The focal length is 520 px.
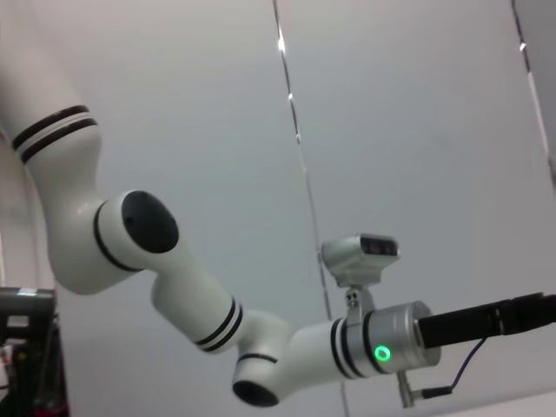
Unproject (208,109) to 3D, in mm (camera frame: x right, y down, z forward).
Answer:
(-125, -165, 869)

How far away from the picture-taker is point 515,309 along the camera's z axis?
0.490m

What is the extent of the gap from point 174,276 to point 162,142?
43.2 cm

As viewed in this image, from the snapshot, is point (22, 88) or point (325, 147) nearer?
point (22, 88)

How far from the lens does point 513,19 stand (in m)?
0.912

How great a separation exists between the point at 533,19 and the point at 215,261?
65.4 centimetres

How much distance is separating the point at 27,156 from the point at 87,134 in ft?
0.163

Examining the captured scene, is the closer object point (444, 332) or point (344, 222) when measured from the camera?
point (444, 332)

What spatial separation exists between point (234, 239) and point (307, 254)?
121 mm

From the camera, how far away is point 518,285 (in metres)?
0.862

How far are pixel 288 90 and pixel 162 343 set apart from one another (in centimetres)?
45.9

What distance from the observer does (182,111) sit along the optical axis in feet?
2.844

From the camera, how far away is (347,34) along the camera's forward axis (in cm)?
89.6

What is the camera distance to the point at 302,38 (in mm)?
891

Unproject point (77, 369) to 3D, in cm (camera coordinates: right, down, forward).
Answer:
(-31.7, 24.6, 81.7)

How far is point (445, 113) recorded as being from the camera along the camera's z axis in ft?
2.907

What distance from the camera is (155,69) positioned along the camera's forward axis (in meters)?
0.871

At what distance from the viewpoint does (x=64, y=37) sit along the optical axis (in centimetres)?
86.6

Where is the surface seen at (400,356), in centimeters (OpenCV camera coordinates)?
(10.9, 13.6, 49.0)

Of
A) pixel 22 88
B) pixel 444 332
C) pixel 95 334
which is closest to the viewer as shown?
pixel 22 88

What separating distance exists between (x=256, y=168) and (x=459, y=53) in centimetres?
39.6

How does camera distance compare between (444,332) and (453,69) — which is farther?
(453,69)

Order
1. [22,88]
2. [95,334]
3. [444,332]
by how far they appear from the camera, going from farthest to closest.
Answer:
[95,334] > [444,332] > [22,88]
